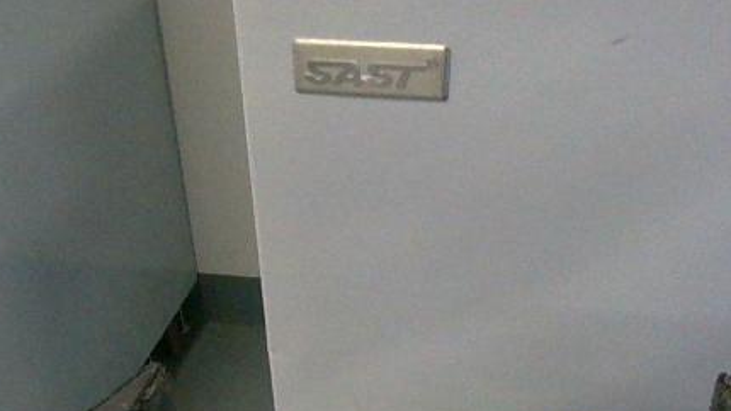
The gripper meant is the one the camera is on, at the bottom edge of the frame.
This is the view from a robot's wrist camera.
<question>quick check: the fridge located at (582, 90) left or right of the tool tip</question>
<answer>Right, as far as I can tell.</answer>
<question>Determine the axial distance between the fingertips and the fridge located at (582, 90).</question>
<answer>About 21.7 centimetres along the axis.</answer>
